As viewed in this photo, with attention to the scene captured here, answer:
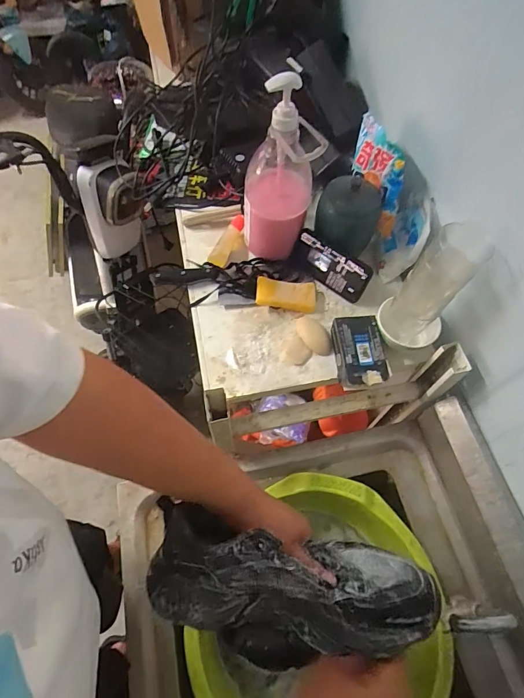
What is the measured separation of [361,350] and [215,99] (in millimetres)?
571

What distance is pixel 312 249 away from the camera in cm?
70.7

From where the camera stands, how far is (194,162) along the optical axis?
2.859 feet

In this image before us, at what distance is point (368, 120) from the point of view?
2.140 feet

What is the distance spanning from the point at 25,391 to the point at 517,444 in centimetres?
61.4

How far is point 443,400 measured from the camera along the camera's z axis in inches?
26.57

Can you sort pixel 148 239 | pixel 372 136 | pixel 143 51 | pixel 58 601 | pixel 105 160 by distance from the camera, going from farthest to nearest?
pixel 143 51, pixel 148 239, pixel 105 160, pixel 372 136, pixel 58 601

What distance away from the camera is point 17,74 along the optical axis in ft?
6.873

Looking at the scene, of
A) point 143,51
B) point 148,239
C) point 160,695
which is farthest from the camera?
point 143,51

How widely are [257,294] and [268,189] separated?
0.578 feet

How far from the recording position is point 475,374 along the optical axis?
613mm

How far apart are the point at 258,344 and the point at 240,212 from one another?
0.908 feet

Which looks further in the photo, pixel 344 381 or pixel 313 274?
pixel 313 274

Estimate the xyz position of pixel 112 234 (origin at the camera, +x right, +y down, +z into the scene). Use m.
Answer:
(-0.371, -0.285, 0.987)

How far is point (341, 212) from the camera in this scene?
0.634 metres

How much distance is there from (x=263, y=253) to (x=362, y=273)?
21.5cm

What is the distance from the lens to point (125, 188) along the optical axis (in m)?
0.914

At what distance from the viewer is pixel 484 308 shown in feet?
1.822

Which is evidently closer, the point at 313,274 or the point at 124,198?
the point at 313,274

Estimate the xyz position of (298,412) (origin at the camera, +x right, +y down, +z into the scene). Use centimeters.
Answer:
(6.2, 10.8, 67.5)

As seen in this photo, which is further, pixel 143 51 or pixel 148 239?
pixel 143 51

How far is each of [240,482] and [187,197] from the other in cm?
63.6

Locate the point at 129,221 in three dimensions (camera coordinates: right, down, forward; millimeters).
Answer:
(-328, -316, 988)
